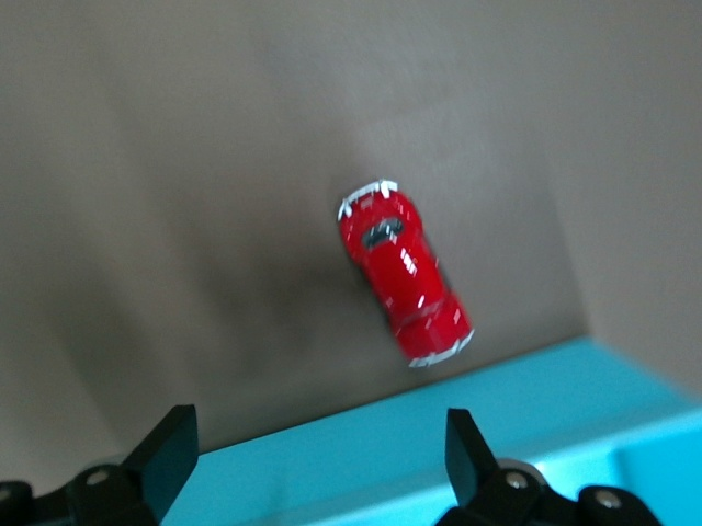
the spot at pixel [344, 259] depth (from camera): 10in
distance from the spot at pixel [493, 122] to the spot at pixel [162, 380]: 10in
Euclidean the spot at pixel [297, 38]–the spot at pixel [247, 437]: 10in
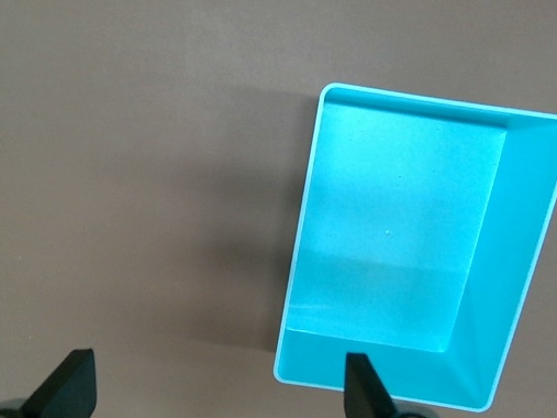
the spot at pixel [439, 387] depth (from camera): 20in
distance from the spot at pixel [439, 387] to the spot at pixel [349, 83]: 14in
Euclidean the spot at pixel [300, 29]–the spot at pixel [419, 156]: 8in
